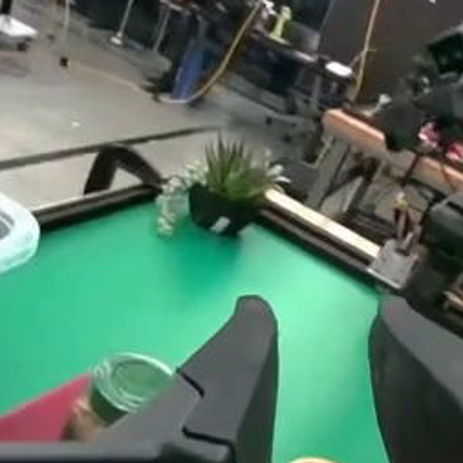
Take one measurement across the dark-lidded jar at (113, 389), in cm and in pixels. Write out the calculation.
Real size ≈ 4.9 cm
Opposite edges: (70, 416), (158, 363)
Apparent size = √((158 − 70)² + (416 − 363)²) = 103 px
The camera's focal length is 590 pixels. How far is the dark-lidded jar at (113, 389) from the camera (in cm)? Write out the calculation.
Distance from the camera = focal length × real size ÷ apparent size = 590 × 4.9 ÷ 103 = 28.1 cm
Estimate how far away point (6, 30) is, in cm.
384.1
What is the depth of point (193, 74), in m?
4.50
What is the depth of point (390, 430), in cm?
9.0
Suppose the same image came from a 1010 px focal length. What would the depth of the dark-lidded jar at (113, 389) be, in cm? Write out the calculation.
Distance from the camera = focal length × real size ÷ apparent size = 1010 × 4.9 ÷ 103 = 48.0 cm
